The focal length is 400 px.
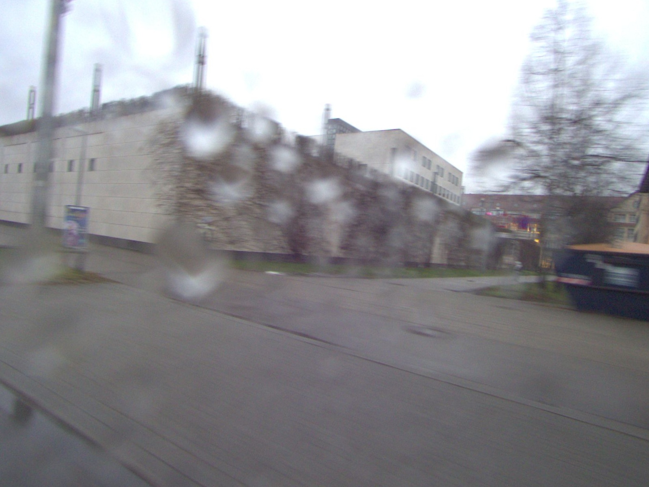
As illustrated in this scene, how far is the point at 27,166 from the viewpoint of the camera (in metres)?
25.2

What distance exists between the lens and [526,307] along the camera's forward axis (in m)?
11.8

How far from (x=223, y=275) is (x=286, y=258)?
951 cm

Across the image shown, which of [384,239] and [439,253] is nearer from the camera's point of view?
[384,239]

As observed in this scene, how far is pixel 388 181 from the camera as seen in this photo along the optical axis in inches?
1225

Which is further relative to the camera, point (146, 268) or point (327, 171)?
point (327, 171)

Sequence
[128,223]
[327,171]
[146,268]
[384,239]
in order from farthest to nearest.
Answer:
[384,239]
[327,171]
[128,223]
[146,268]

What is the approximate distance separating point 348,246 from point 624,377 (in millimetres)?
21286

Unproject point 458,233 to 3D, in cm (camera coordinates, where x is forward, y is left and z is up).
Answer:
(4408, -1482, 105)

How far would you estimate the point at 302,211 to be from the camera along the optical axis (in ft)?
72.6

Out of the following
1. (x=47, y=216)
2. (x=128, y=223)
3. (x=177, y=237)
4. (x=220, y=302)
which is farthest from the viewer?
(x=128, y=223)

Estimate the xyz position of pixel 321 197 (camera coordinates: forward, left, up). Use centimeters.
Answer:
(2337, 16, 257)

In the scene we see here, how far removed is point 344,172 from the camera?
82.3 ft

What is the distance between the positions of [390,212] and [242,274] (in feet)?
65.7

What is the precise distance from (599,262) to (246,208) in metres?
13.8

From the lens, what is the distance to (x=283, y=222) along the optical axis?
20848mm

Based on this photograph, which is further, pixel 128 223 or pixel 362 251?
pixel 362 251

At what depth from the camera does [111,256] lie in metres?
14.4

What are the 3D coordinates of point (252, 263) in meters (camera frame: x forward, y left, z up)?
(17.41, 3.10, -0.82)

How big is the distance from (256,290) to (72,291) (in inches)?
142

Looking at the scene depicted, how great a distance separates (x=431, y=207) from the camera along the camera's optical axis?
3722cm

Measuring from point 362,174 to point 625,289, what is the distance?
760 inches

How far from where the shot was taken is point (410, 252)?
112 feet
